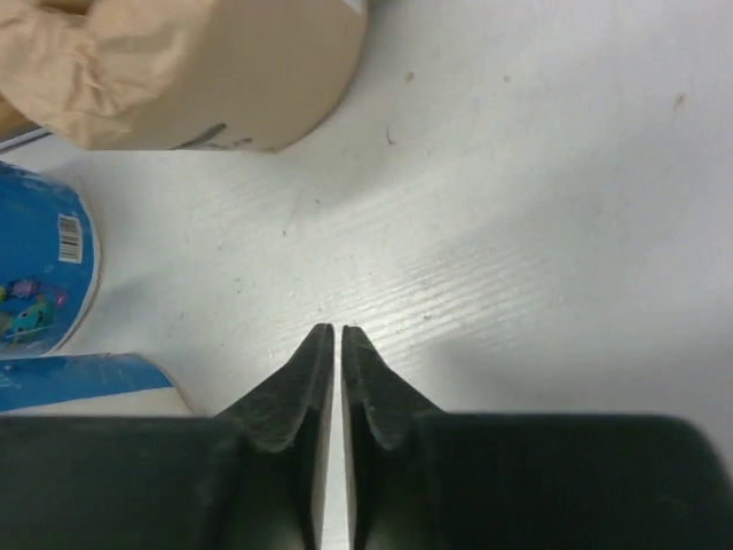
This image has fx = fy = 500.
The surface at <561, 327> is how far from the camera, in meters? 0.192 m
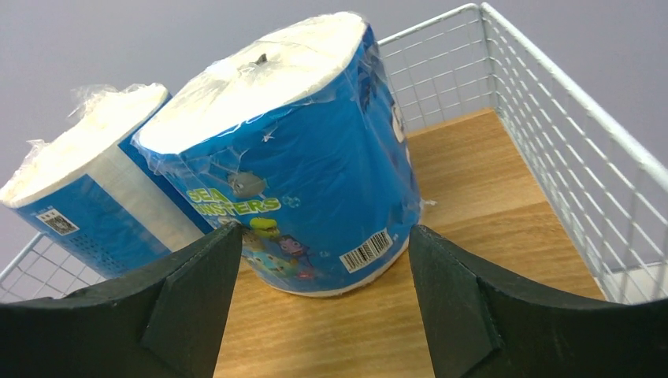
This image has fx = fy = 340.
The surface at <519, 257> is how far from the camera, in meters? 0.148 m
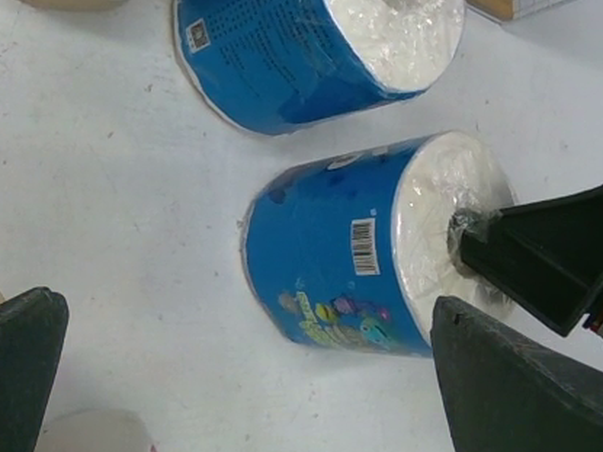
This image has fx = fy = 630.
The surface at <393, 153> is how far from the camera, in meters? 0.297 m
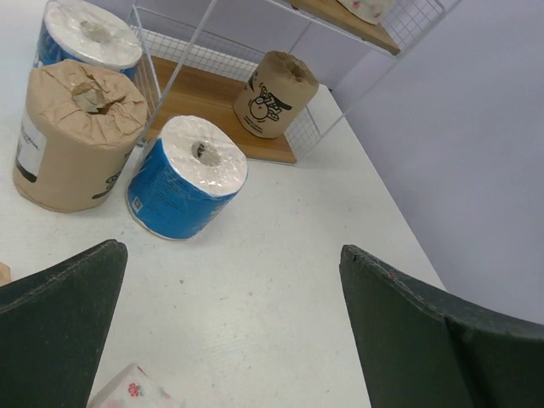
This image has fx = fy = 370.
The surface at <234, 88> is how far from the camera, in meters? 0.685 m
